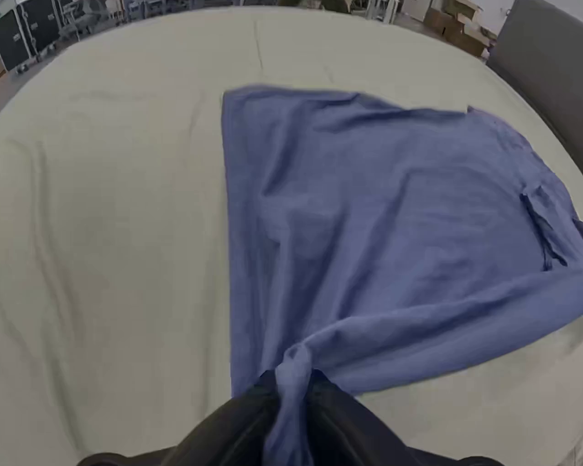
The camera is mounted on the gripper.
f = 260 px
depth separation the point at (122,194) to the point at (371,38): 0.39 m
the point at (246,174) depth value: 0.25 m
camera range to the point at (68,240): 0.22 m
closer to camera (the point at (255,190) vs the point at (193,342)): the point at (193,342)
